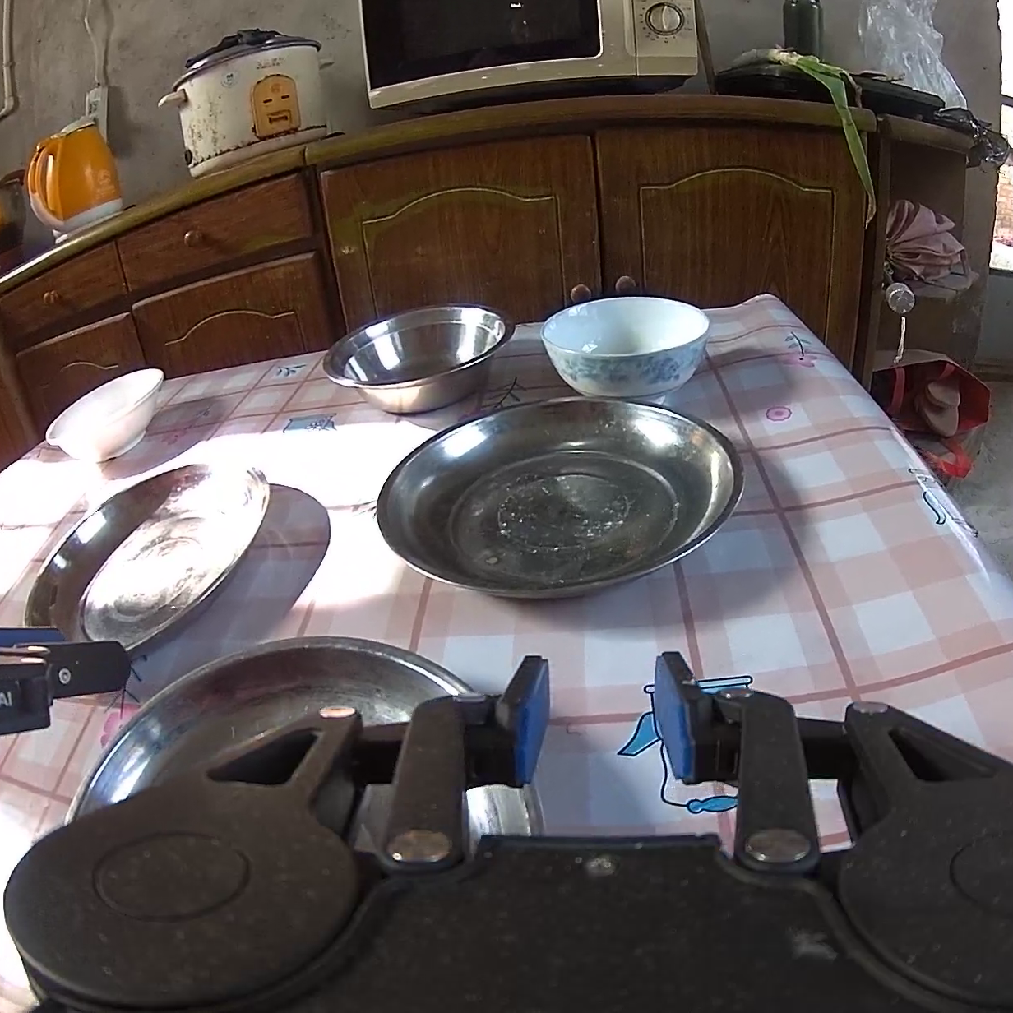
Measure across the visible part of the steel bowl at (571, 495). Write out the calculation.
Actual size ≈ 20.8 cm
Opposite edges: (381, 528), (741, 466)
Size in the image = √((741 − 381)² + (528 − 466)²) = 365 px
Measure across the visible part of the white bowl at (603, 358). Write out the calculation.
Actual size ≈ 11.6 cm
Opposite edges: (545, 348), (705, 348)
Size in the image = 705 − 545 = 160 px
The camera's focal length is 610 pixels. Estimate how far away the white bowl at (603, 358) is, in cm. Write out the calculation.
Depth = focal length × actual size / size in the image = 610 × 11.6 / 160 = 44.2 cm
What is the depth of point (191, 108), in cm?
68.8
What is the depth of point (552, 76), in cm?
67.5
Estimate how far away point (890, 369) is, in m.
1.019
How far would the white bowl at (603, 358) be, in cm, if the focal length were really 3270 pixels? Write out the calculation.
Depth = focal length × actual size / size in the image = 3270 × 11.6 / 160 = 237.1 cm
